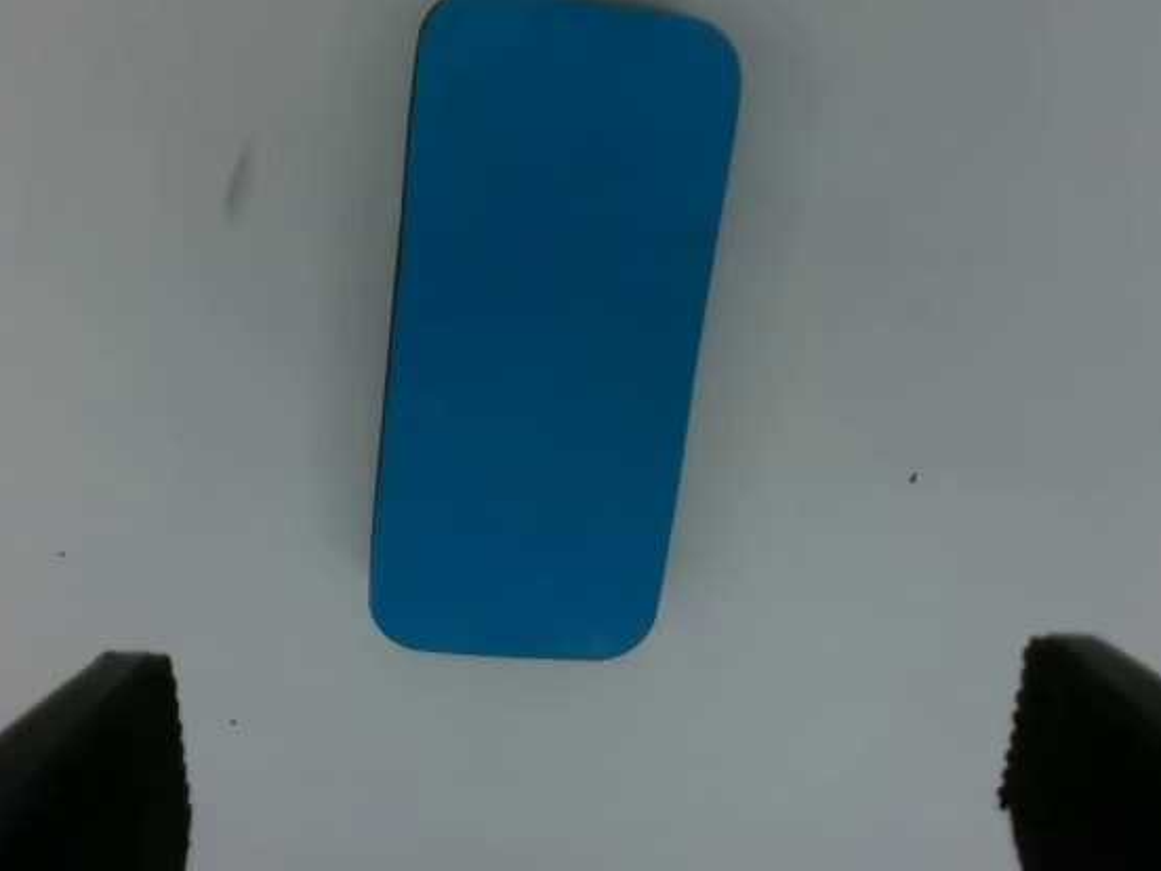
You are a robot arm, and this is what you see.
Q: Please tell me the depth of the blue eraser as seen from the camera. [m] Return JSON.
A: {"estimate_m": 0.196}
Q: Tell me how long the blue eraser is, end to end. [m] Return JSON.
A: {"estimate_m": 0.105}
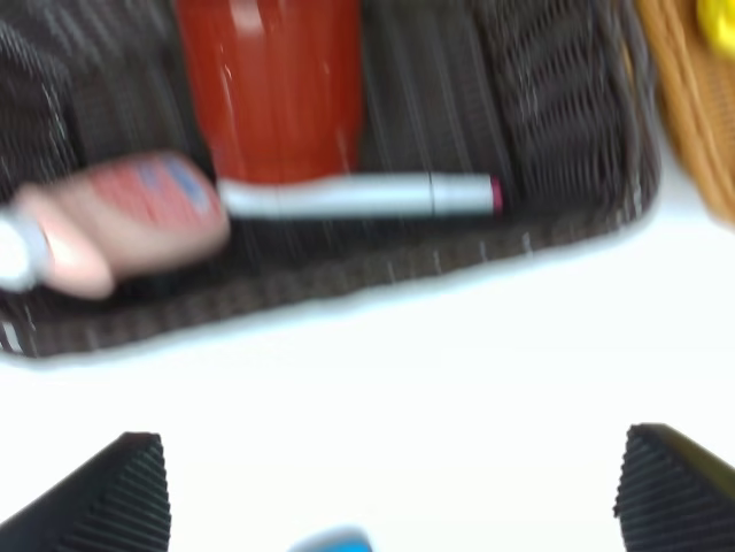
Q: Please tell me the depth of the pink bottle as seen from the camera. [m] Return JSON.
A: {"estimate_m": 0.296}
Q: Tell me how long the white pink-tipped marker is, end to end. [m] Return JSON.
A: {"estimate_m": 0.138}
